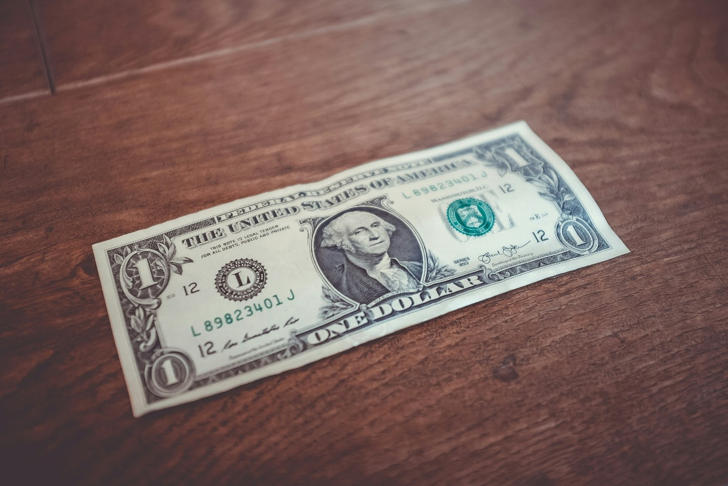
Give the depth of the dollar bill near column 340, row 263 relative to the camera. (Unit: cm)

18.6

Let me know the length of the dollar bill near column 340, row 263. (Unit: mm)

146

